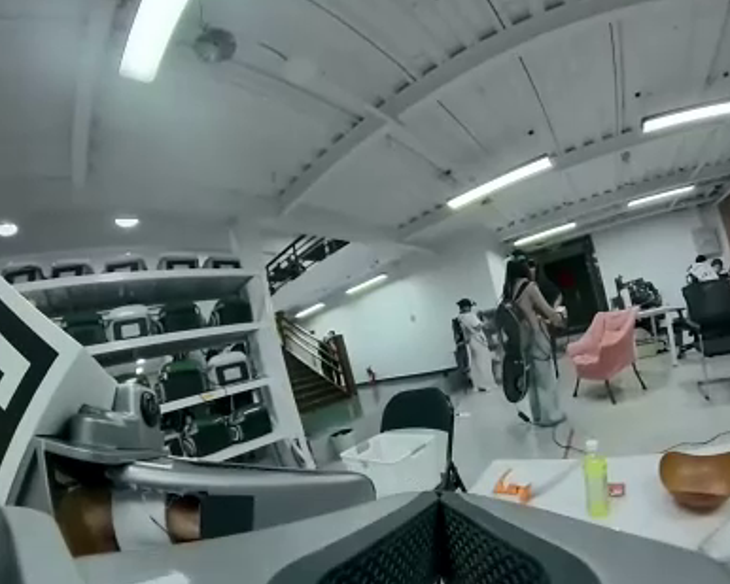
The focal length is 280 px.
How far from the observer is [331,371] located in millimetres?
5755

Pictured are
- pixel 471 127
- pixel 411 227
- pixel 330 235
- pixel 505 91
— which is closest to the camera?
pixel 505 91

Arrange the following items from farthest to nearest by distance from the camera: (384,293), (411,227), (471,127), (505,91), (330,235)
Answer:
(384,293), (411,227), (330,235), (471,127), (505,91)

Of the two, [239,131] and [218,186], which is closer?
[239,131]

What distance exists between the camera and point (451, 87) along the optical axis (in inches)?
70.76

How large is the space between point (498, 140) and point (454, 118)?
646mm

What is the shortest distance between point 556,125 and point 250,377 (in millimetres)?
3645

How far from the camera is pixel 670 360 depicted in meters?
2.23

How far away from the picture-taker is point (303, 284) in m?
6.54

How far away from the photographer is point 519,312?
2140 millimetres

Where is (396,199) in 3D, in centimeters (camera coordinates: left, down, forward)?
(-37.3, -121.9, 377.1)

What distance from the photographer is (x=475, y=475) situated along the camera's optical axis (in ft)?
5.24

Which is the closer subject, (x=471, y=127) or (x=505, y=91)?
(x=505, y=91)

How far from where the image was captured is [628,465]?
541 mm

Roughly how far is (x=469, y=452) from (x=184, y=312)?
7.995 feet

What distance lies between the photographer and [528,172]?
8.429 ft

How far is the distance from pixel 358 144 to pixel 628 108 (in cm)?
272.1

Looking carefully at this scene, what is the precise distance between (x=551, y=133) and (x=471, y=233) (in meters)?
2.45

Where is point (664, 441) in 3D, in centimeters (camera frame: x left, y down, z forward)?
(-181.2, 85.9, 97.6)

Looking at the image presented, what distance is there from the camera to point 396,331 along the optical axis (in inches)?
223.27

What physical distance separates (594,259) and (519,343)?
4179 millimetres

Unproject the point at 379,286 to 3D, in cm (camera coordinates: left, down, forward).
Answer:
(-28.0, -12.0, 593.9)

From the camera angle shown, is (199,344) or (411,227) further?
(411,227)
